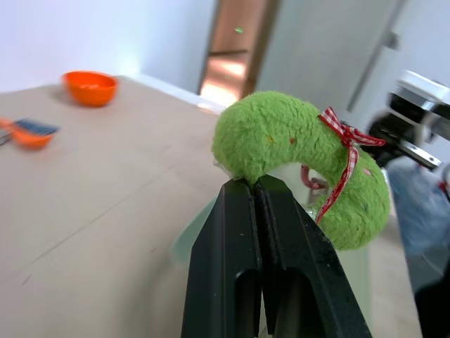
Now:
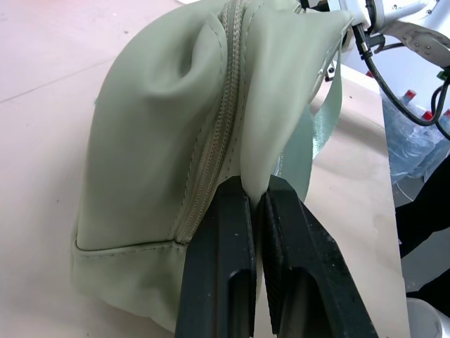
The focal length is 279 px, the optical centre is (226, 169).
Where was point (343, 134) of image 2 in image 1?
hidden
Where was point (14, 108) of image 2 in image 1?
[89, 237]
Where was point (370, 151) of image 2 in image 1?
[388, 247]
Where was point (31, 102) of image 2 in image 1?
[101, 229]
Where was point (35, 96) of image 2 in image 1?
[103, 223]
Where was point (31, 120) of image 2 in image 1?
[103, 248]
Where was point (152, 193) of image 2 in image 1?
out of view
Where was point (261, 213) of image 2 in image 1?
on the gripper
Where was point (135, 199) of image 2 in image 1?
out of view
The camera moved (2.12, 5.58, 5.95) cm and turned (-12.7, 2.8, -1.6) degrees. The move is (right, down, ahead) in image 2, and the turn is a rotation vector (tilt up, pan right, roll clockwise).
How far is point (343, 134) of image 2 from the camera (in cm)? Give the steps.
Same point in image 1: hidden, so can't triangulate
Depth ≈ 40.2 cm
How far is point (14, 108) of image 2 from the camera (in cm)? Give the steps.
Same point in image 1: (89, 237)
Lens distortion: small
Corrected for the turn = (89, 237) rotated by (12.7, -2.8, 1.6) degrees = (75, 171)
Parallax in y = 171 − 108 = 63 px
Pixels from centre = 171 − 169 = 2 px
Depth = (focal length × move down − pixels from centre × move ahead) ÷ parallax = (279 × 5.58 − 2 × 5.95) ÷ 63 = (1556.82 − 11.9) ÷ 63 = 1544.92 ÷ 63 = 24.5 cm
